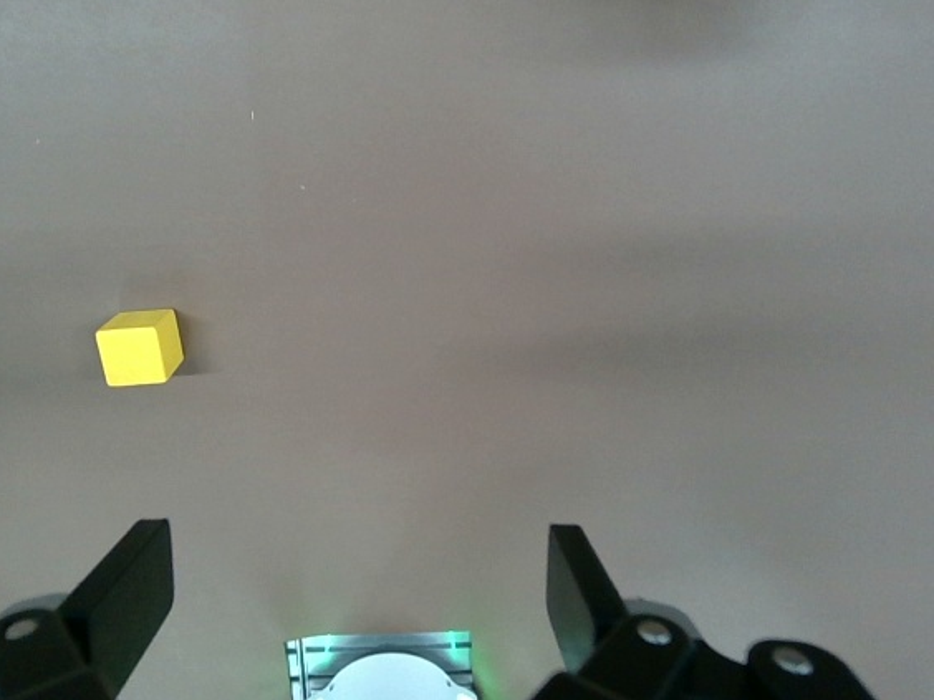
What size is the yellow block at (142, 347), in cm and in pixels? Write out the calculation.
Physical size ~ 6.3 cm
Endpoints: (100, 351), (181, 344)
Size in pixels = sqrt((181 - 100)**2 + (351 - 344)**2) = 81 px
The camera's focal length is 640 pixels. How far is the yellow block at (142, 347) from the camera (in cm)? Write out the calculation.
Depth = focal length * physical size / size in pixels = 640 * 6.3 / 81 = 49.8 cm
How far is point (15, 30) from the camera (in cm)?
48.0
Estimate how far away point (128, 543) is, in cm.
13.6
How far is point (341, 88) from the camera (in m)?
0.499
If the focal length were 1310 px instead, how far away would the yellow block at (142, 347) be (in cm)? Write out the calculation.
Depth = focal length * physical size / size in pixels = 1310 * 6.3 / 81 = 101.9 cm
